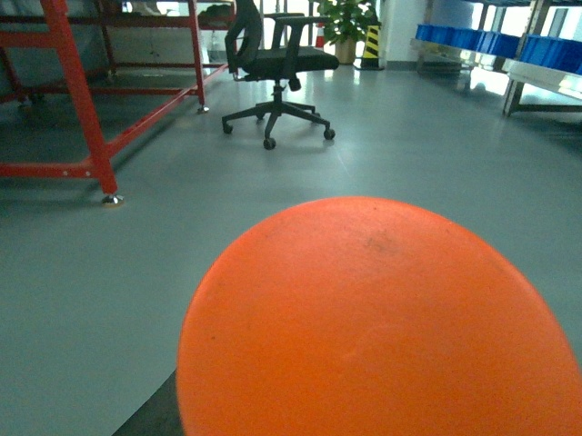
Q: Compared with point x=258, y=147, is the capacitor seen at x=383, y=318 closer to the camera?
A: Yes.
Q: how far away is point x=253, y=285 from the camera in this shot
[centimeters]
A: 9.1 centimeters.
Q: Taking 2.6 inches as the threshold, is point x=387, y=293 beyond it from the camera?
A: Yes.
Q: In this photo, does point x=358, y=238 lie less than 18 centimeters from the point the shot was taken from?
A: Yes.
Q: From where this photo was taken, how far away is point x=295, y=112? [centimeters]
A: 210.2 centimeters.
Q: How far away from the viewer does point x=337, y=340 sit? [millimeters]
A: 79 millimeters.
